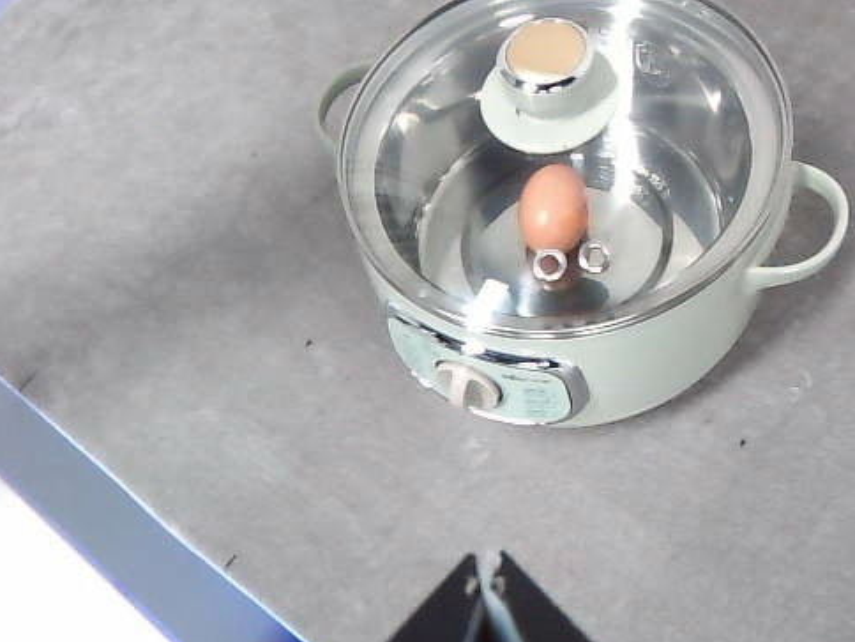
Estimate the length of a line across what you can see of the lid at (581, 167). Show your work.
True size ≈ 23.9 cm
Edges: (340, 167), (783, 167)
Apparent size = 783 - 340 = 443 px
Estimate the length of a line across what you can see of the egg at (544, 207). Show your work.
True size ≈ 3.8 cm
Edges: (518, 207), (587, 207)
Apparent size = 587 - 518 = 69 px
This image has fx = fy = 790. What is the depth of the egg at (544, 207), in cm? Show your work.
Depth = focal length · true size / apparent size = 790 · 3.8 / 69 = 43.5 cm
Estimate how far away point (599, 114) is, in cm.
39.2
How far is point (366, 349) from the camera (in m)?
0.556
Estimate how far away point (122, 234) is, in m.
0.625
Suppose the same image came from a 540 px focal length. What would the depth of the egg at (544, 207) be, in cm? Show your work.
Depth = focal length · true size / apparent size = 540 · 3.8 / 69 = 29.7 cm
